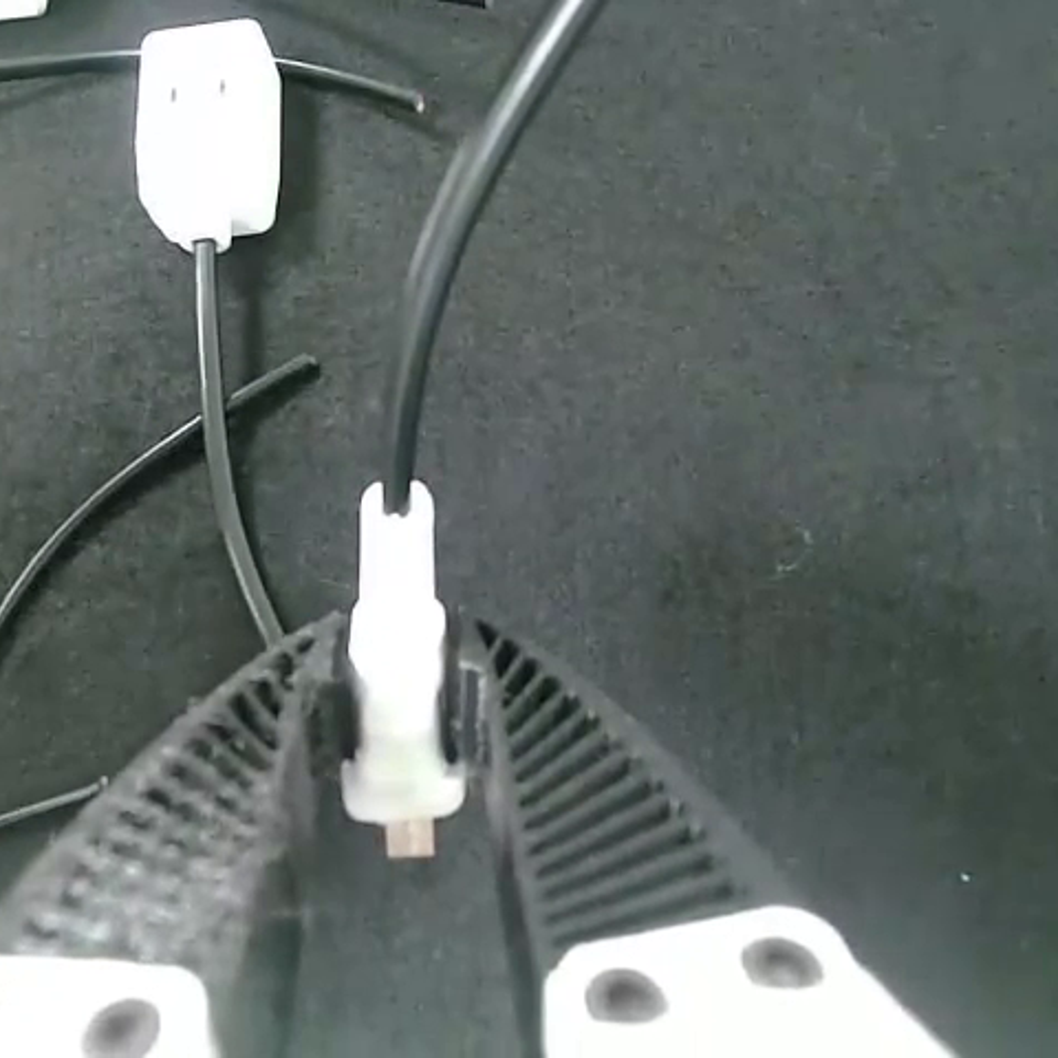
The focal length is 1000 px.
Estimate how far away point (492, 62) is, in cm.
24.1
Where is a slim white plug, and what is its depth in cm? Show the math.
Location: (395, 664)
Opposite edges: (349, 667), (448, 667)
Size in pixels = 448 − 349 = 99 px
True size ≈ 1.2 cm
Distance = focal length × true size ÷ size in pixels = 1000 × 1.2 ÷ 99 = 12.1 cm
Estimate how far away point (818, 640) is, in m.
0.190
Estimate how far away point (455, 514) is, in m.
0.209
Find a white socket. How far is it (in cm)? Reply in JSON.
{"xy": [208, 131], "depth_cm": 22.4}
